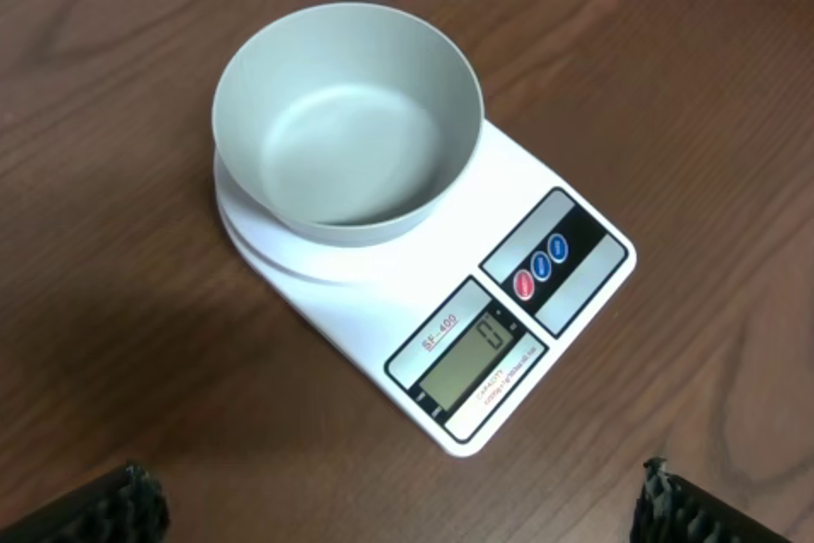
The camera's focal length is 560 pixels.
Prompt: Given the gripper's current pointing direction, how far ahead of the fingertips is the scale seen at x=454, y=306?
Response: approx. 18cm

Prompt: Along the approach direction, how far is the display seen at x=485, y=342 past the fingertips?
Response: approx. 17cm

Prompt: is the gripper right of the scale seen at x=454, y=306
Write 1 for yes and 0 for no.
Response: 0

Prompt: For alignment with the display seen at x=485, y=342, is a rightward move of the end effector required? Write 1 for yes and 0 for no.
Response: 1

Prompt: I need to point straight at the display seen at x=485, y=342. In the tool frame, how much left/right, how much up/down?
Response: 4cm right / 7cm down

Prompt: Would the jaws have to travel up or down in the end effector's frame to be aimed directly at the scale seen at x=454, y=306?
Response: down

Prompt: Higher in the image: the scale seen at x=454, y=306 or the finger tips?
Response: the scale seen at x=454, y=306

